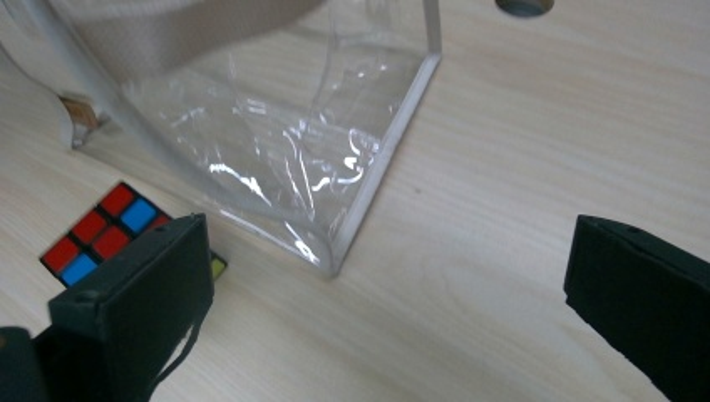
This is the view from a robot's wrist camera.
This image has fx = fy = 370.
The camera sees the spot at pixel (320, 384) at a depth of 19.6 cm.
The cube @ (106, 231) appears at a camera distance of 18.7 cm.
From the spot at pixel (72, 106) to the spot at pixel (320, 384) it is 25.6 cm.
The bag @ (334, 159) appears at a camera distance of 26.1 cm.
